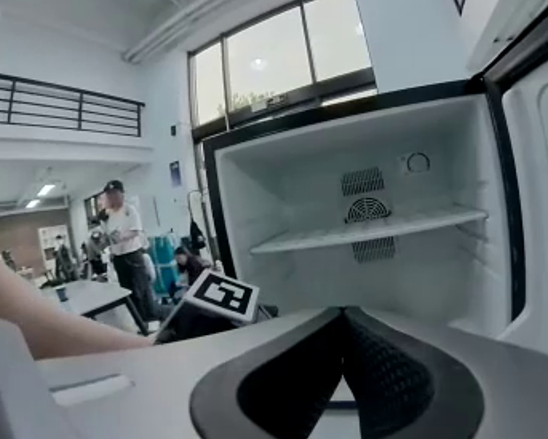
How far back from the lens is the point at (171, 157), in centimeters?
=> 451.4
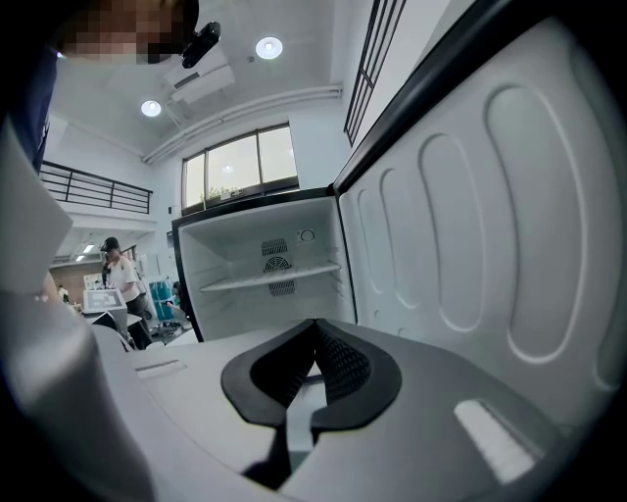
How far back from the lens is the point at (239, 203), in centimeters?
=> 28.2
